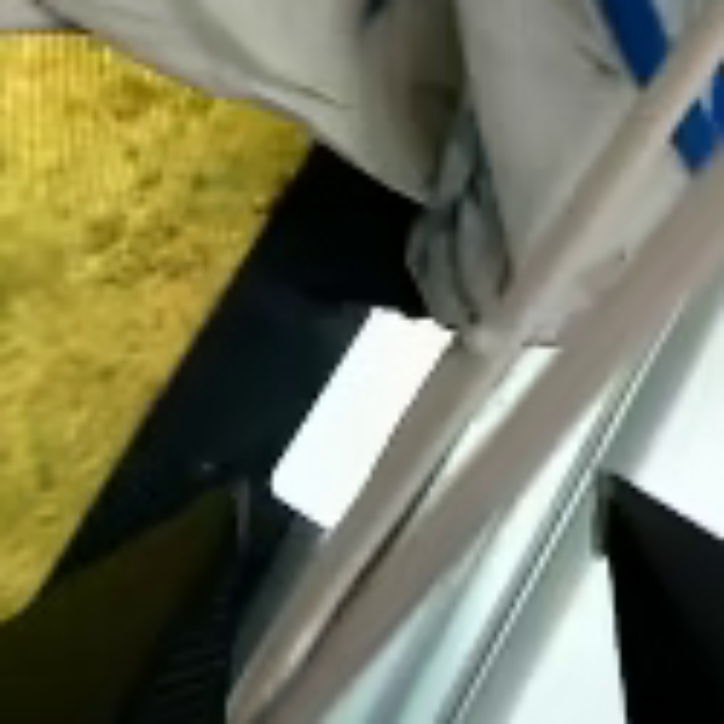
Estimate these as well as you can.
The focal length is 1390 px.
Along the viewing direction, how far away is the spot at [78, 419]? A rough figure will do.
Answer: 26 centimetres
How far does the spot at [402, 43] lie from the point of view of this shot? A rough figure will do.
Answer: 25 centimetres
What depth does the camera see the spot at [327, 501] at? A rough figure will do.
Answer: 29 centimetres
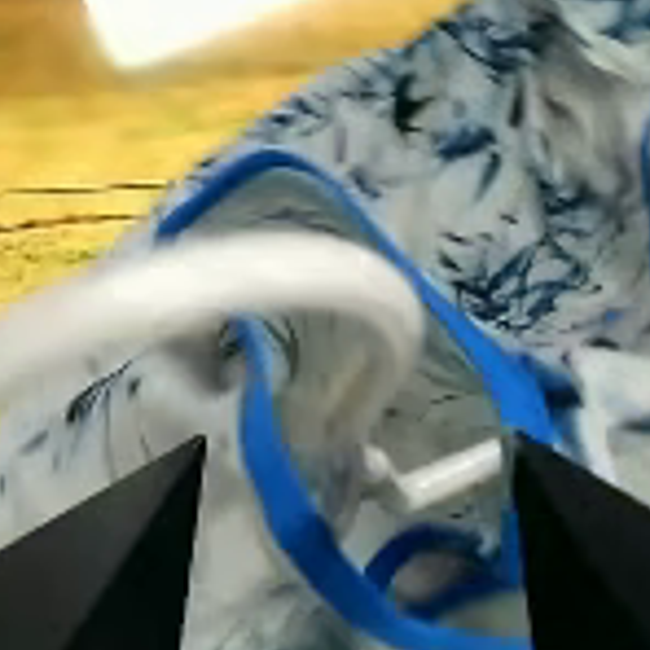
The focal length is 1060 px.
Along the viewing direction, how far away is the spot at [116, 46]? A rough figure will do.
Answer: 54 centimetres
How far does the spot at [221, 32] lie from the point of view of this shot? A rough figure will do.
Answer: 54 centimetres
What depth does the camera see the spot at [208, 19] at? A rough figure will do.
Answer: 54 centimetres
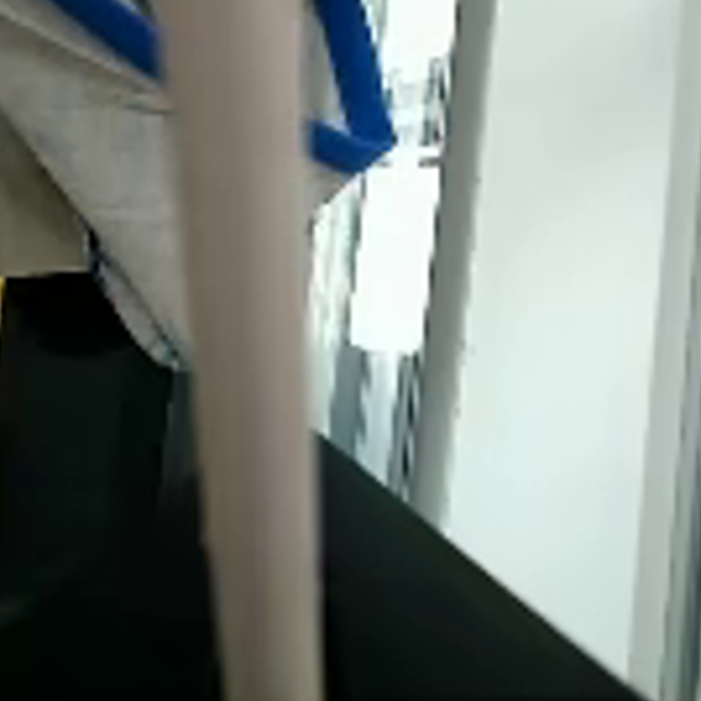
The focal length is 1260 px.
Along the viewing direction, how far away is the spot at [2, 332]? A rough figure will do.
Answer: 26 centimetres
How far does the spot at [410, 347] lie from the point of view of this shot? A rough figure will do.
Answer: 31 centimetres
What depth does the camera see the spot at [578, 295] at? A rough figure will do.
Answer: 33 centimetres
